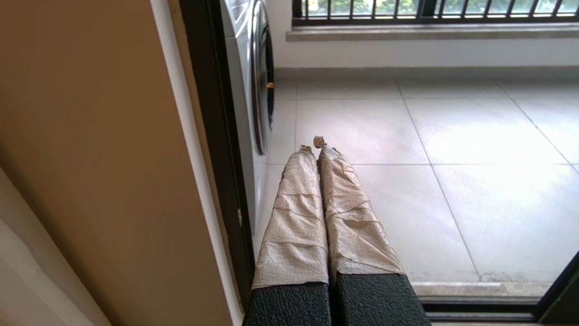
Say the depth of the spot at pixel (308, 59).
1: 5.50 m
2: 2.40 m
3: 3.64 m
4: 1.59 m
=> 2
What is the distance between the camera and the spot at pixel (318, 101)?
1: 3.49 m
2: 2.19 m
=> 2
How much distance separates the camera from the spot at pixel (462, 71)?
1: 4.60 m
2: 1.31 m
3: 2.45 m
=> 3
